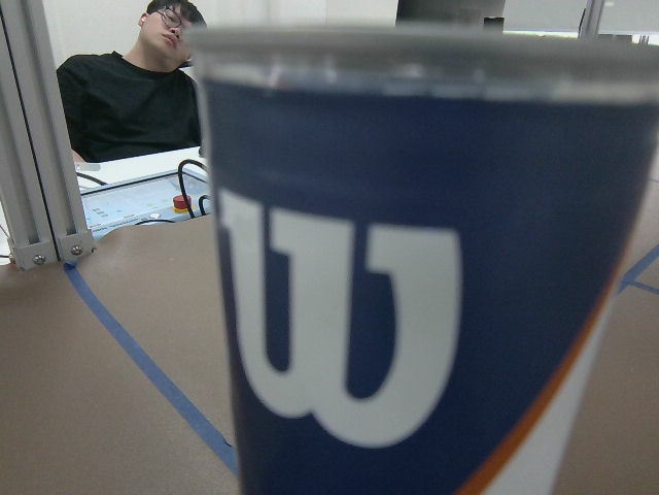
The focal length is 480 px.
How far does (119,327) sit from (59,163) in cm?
16.8

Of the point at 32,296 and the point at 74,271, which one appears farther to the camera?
the point at 74,271

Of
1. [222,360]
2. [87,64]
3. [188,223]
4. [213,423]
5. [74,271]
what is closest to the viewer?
[213,423]

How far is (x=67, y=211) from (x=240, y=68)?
15.30 inches

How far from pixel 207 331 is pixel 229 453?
0.395 feet

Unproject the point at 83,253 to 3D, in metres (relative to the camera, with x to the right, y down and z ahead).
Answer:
(-0.241, 0.004, 0.467)

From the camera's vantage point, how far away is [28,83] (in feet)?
1.287

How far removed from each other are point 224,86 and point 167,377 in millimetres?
250

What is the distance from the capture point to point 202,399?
305 mm

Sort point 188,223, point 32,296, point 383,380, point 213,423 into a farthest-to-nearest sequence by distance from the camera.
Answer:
point 188,223
point 32,296
point 213,423
point 383,380

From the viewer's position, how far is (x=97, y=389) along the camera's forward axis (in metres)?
0.312

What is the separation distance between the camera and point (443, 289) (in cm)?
11.0

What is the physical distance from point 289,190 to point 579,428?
0.271 m

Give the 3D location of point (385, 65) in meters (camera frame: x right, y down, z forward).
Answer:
(0.014, -0.045, 0.117)

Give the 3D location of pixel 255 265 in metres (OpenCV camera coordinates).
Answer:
(-0.019, 0.004, 0.123)

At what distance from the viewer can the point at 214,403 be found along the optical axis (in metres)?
0.303

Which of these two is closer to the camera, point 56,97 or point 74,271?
point 56,97

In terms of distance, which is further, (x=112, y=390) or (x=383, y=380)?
(x=112, y=390)

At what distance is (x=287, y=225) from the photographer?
0.114m

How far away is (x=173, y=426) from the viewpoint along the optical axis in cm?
28.5

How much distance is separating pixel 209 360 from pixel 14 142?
0.254 m

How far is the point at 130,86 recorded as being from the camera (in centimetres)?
128.0

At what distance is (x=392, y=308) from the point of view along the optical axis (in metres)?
0.110
